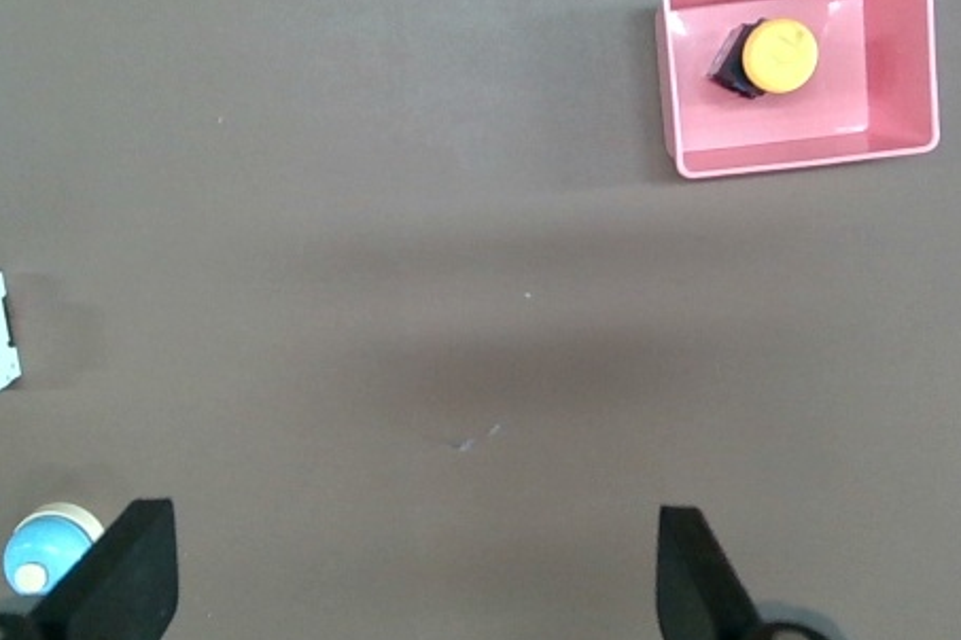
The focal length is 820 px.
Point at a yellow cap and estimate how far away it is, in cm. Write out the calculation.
Location: (781, 45)
Edge pixels: (743, 56), (817, 56)
Span in the image = 817 - 743 = 74 px
Real span ≈ 4.0 cm
Depth = focal length * real span / span in the image = 820 * 4.0 / 74 = 44.3 cm
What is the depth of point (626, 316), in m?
0.54
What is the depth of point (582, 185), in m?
0.53
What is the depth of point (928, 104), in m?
0.46
